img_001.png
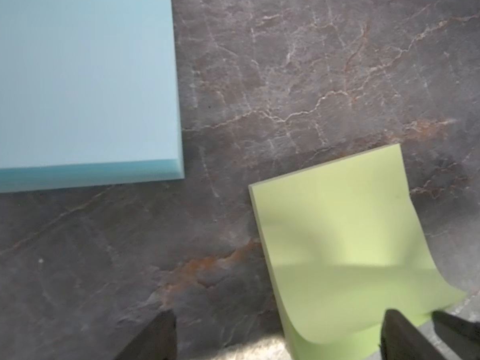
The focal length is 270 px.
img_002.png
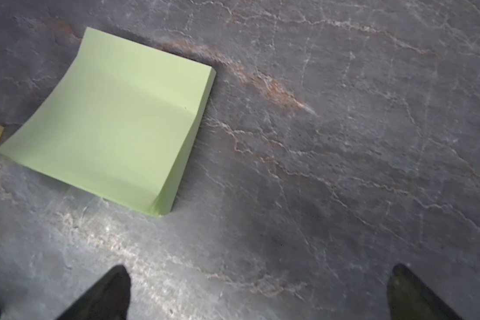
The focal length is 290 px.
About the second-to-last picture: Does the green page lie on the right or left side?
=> Right
